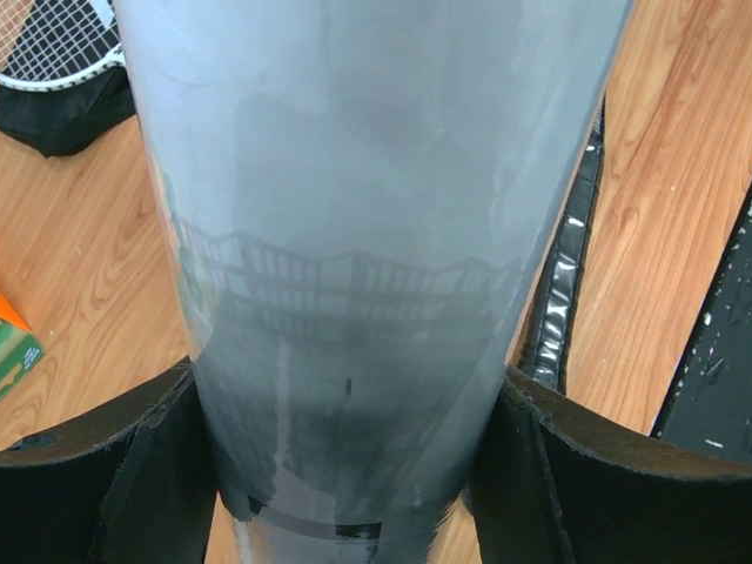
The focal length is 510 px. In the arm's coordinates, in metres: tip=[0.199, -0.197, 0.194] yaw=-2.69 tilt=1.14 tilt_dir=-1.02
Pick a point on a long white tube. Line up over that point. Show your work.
Long white tube: pixel (361, 176)
Where the gripper would land: (346, 346)
Offset right in the picture ≈ 0.023 m
Offset up in the picture ≈ 0.008 m
Picture right, in the arm's axes = (cos(yaw), sin(yaw)) = (cos(-2.69), sin(-2.69)) = (-0.900, -0.436)
Picture up, in the arm's axes = (-sin(yaw), cos(yaw)) = (0.436, -0.900)
Move = offset right · picture right + offset up · picture up = 0.023 · (-0.900, -0.436) + 0.008 · (0.436, -0.900) = (-0.017, -0.017) m
Target = tip + move = (0.199, -0.197) + (-0.017, -0.017) = (0.182, -0.214) m
Distance to move = √((-0.017)² + (-0.017)²) = 0.024 m
Lined up to begin with (within 0.02 m)? 0.024 ≥ 0.02, so no
